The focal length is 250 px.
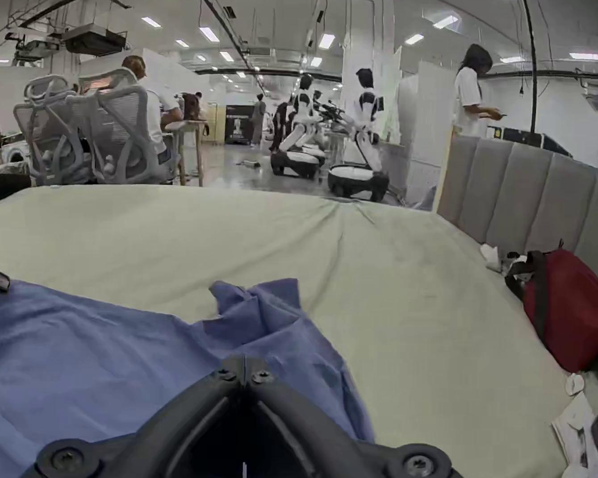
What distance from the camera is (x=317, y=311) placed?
359mm

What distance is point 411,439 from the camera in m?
0.190

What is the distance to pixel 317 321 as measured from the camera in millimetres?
340

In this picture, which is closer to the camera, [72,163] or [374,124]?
[72,163]

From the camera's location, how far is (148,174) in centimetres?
124.9

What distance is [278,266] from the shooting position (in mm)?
455

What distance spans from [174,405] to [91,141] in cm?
156.5

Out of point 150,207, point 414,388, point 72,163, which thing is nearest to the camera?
point 414,388

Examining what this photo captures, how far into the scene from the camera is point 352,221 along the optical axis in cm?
73.8

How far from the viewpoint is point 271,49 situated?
6.316 m

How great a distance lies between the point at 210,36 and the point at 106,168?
7.032 m

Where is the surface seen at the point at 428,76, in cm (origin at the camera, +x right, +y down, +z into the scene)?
(155.2, -179.3, 230.2)

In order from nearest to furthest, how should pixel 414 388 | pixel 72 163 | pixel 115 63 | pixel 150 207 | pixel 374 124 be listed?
pixel 414 388 → pixel 150 207 → pixel 72 163 → pixel 374 124 → pixel 115 63

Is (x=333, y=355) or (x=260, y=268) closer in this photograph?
(x=333, y=355)

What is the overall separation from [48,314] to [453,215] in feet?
3.785

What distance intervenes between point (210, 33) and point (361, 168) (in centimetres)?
621.7

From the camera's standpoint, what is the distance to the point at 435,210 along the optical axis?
0.997 meters

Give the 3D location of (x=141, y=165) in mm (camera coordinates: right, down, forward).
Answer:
(-874, -430, 1212)

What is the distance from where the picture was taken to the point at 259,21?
5.603 m

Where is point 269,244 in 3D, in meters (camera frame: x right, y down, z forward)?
(-0.061, 0.011, 0.533)

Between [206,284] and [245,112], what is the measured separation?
7.201 m

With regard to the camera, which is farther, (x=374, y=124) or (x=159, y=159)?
(x=374, y=124)

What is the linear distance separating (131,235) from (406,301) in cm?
57.0
